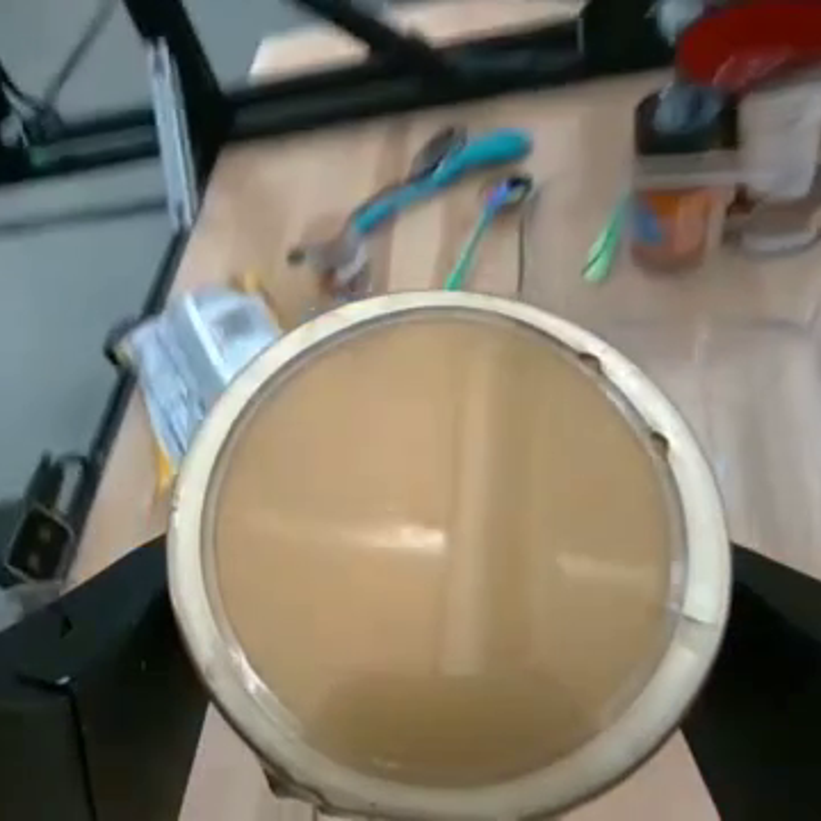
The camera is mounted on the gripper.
How far is it from the fingertips to the round cup located at x=445, y=548?
Answer:
2.9 centimetres.
